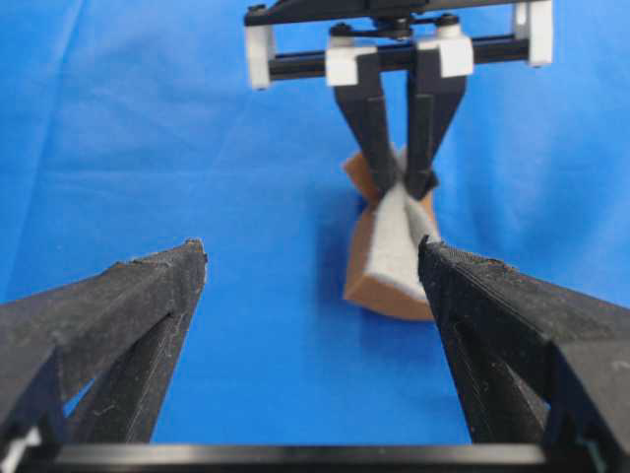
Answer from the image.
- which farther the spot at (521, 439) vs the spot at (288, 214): spot at (288, 214)
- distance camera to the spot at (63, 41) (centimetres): 47.3
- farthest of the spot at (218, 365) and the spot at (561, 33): spot at (561, 33)
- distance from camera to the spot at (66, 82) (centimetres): 45.0
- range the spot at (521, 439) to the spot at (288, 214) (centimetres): 27.1
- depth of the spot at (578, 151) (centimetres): 39.3
